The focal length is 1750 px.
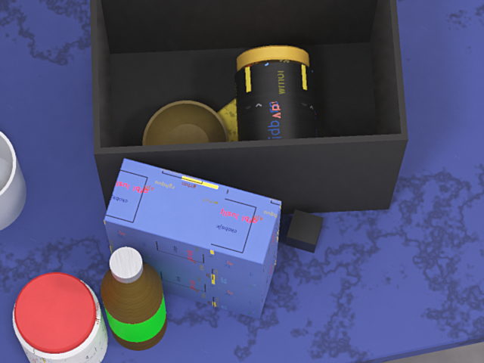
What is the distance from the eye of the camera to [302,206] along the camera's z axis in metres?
1.85

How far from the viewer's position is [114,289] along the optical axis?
1.67 metres

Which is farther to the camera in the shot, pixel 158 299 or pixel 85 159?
pixel 85 159

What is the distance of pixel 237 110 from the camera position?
5.978 ft

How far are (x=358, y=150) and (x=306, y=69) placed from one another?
0.523ft

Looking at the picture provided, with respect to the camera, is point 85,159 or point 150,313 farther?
point 85,159

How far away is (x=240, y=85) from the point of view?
71.43 inches

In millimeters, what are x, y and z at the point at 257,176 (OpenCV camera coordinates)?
(16, -5, 1750)

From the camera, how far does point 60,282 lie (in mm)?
1715

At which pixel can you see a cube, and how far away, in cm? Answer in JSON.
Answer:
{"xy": [304, 231], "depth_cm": 183.6}

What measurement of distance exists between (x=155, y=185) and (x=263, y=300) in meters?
0.22

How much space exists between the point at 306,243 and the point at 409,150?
16.3 cm

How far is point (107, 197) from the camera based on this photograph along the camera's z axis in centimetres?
178.9

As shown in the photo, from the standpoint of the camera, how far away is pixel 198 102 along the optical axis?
1.85m

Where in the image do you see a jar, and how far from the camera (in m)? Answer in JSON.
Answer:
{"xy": [274, 94], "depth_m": 1.791}

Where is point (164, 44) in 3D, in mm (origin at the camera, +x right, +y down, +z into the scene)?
(-85, -150, 1911)

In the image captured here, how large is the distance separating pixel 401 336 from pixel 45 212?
402mm

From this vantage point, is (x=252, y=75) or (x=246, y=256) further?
(x=252, y=75)

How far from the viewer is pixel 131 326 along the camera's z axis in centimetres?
172.5
